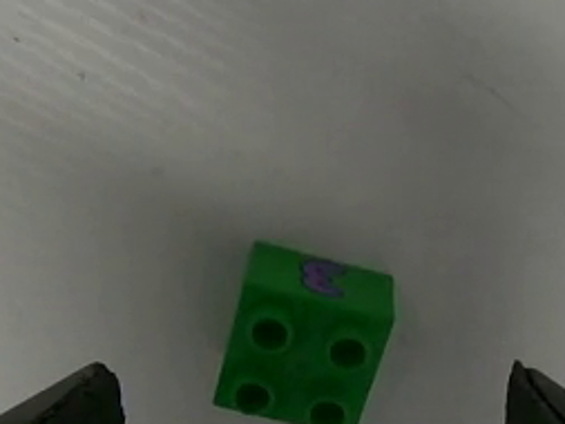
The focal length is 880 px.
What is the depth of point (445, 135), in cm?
17.7
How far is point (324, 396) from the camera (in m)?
0.18
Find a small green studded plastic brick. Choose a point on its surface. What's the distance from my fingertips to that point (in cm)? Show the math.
Where the fingertips would meet: pixel (311, 385), depth ≈ 14.9 cm
Small green studded plastic brick: pixel (311, 331), depth ≈ 17.7 cm
Ahead = object depth - fingertip depth = 17.7 - 14.9 = 2.8 cm
Right of the fingertips ≈ -0.1 cm
Down from the fingertips ≈ -0.8 cm
Total distance = sqrt(ahead^2 + right^2 + down^2) = sqrt(2.8^2 + (-0.1)^2 + (-0.8)^2) = 2.9 cm
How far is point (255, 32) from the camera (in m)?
0.17
